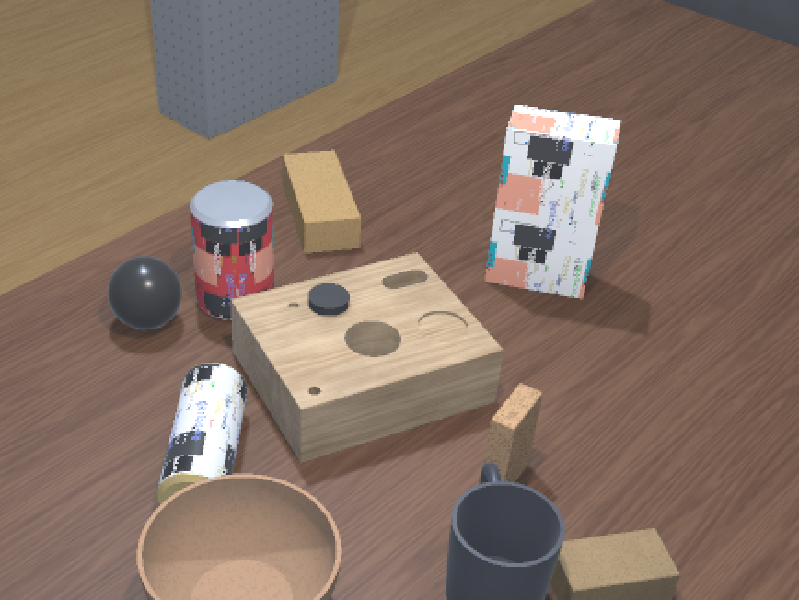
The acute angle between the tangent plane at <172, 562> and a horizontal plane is 53°.
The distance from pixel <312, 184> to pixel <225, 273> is 20 cm.
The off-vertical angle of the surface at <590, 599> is 0°.
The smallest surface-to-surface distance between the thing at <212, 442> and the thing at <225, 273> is 11 cm.
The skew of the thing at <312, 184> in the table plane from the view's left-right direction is 76°.
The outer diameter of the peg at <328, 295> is 4 cm.
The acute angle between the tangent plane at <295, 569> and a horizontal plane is 41°.
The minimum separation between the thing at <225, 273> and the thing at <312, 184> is 6 cm.
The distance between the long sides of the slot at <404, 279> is 2 cm.
